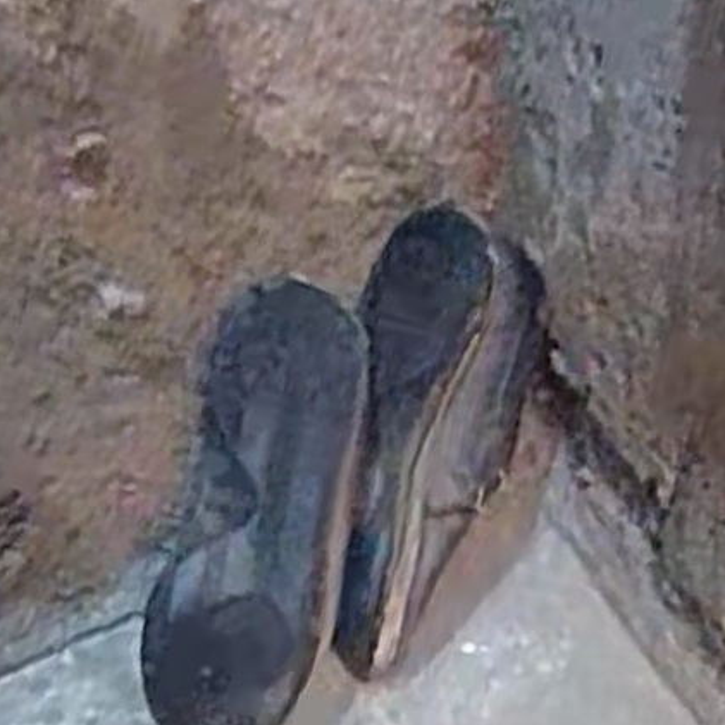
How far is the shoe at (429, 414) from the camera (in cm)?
78.8
